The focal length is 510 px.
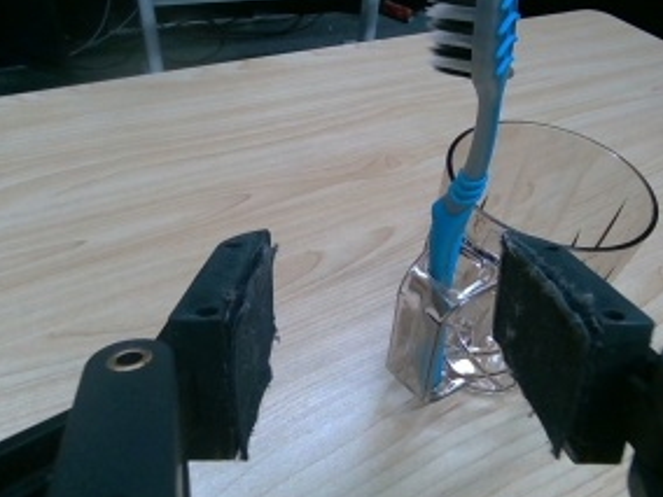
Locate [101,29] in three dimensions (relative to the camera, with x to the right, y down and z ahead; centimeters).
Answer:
(-77.2, -73.7, 168.0)

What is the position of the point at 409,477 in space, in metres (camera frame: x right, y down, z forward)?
(0.032, 0.093, 0.206)

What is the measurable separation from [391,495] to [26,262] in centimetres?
21.6

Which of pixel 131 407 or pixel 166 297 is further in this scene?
pixel 166 297

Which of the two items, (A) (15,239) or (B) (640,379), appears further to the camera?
(A) (15,239)

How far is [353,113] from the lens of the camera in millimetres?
397

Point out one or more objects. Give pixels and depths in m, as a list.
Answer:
- toothbrush (477, 138): 0.128 m

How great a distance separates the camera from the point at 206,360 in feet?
0.24

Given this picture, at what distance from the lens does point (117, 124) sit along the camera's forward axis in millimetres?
359

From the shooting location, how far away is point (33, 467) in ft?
0.21

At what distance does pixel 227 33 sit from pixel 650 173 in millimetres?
1814

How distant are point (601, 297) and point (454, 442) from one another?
0.16m

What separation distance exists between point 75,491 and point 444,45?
0.11m

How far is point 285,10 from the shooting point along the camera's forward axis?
2.00 metres

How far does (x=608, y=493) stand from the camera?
207mm

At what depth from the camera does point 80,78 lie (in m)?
1.59

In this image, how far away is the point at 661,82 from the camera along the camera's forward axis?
1.598ft

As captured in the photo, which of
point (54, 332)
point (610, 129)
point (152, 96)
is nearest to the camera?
point (54, 332)
